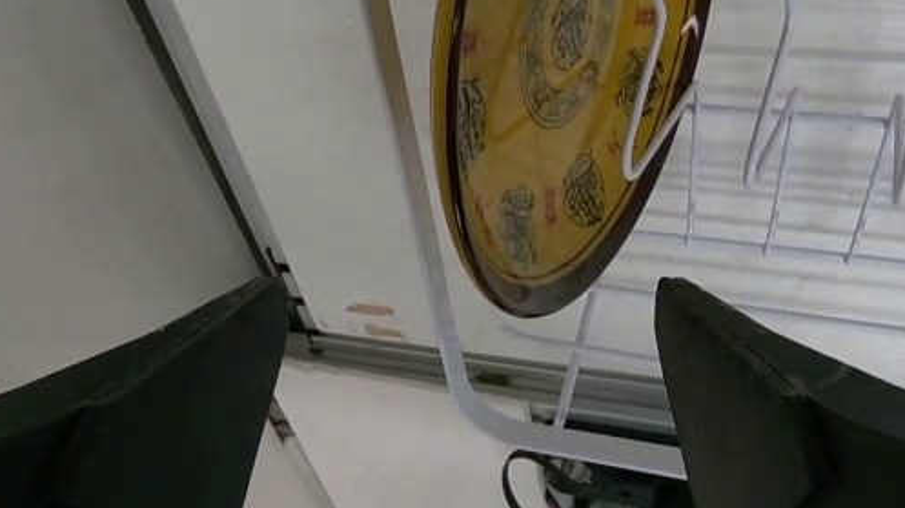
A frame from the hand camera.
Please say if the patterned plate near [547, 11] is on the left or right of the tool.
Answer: right
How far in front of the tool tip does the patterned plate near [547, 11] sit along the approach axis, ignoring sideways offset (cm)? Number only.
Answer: 6.3
